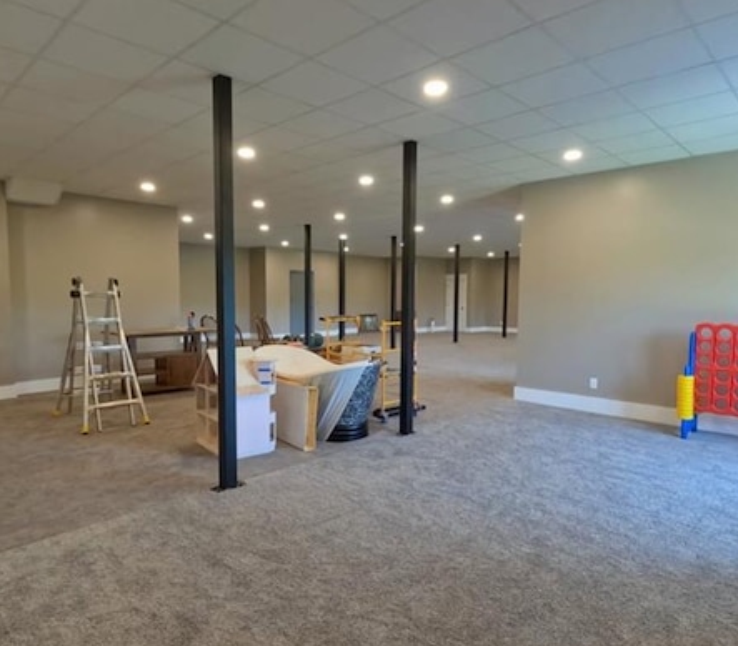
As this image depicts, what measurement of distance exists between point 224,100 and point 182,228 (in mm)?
8278

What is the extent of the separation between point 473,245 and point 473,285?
4580 millimetres

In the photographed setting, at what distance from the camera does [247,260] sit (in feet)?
51.3

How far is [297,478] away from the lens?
3.87 meters

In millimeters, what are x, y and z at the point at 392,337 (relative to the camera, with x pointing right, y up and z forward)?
(593, -388, 13101)

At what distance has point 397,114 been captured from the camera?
4.17 meters

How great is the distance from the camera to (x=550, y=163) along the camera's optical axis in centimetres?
576

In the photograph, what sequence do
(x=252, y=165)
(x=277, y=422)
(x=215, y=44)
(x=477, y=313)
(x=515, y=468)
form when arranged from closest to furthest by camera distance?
(x=215, y=44)
(x=515, y=468)
(x=277, y=422)
(x=252, y=165)
(x=477, y=313)

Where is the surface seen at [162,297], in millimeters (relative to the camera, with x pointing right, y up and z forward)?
(-3477, 424, 8273)

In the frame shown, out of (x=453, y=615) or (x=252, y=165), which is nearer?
(x=453, y=615)

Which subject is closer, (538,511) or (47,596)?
(47,596)

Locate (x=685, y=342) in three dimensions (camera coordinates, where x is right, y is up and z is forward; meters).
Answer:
(3.51, -0.22, 5.62)

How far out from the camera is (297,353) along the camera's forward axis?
209 inches

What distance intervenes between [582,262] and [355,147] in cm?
325

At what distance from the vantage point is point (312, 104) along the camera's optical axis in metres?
3.95

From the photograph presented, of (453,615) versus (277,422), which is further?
(277,422)

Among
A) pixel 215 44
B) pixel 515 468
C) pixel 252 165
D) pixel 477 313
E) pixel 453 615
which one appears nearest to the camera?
pixel 453 615

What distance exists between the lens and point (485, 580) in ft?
8.14

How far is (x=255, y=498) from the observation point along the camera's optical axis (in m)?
3.46

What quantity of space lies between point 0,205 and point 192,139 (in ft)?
11.6

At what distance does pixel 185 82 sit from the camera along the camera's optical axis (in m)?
3.57

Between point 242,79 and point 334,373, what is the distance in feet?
8.52

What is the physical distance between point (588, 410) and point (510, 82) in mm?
4282
